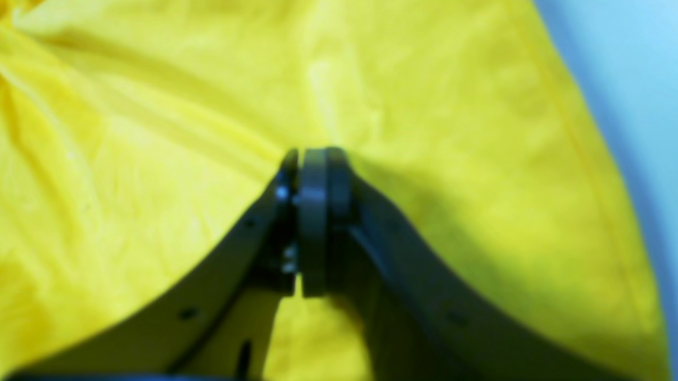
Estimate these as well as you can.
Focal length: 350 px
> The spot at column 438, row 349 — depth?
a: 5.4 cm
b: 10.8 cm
a: 5.4 cm
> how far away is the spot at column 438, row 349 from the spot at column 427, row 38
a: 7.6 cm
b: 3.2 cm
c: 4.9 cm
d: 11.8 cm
d: 11.8 cm
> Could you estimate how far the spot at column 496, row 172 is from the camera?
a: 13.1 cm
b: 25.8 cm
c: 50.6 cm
a: 13.1 cm
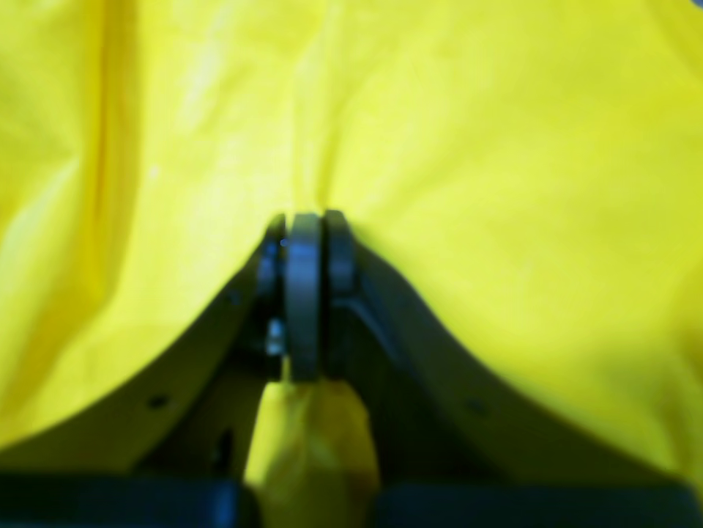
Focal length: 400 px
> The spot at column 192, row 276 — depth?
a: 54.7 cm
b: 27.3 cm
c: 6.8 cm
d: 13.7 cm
d: 13.7 cm
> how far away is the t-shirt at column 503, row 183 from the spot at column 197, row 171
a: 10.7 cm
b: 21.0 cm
a: 10.7 cm
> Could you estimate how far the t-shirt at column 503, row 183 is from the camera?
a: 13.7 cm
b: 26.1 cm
a: 13.7 cm
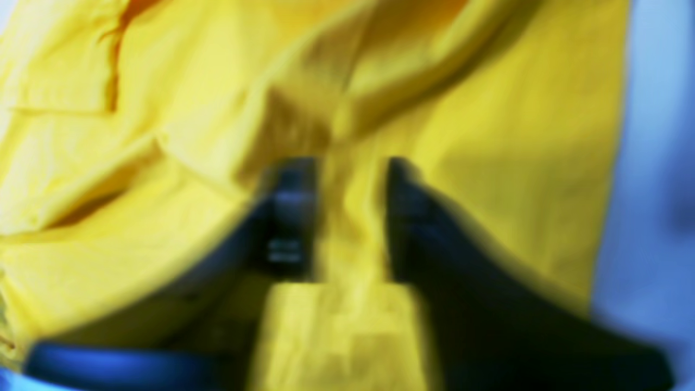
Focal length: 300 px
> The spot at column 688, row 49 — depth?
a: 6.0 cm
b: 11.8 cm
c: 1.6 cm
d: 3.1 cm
b: 11.8 cm
